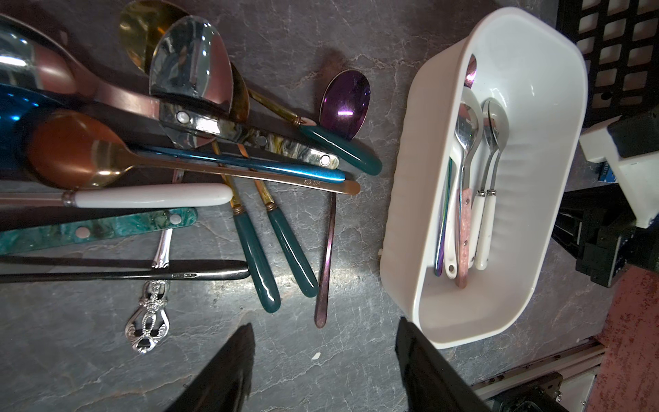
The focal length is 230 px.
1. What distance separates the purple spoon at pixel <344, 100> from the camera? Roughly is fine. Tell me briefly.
The purple spoon at pixel <344, 100> sits about 16 cm away.
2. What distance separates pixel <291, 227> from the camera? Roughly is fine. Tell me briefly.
Pixel <291, 227> sits about 19 cm away.
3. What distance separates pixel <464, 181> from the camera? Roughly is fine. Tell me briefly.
Pixel <464, 181> sits about 23 cm away.
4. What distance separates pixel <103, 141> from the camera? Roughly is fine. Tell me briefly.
Pixel <103, 141> sits about 12 cm away.
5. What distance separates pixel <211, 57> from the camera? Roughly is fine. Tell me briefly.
Pixel <211, 57> sits about 12 cm away.
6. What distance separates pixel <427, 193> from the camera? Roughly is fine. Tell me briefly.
Pixel <427, 193> sits about 17 cm away.
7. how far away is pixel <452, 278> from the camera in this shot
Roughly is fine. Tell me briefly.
I'd say 26 cm.
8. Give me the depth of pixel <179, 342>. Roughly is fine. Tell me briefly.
18 cm from the camera.
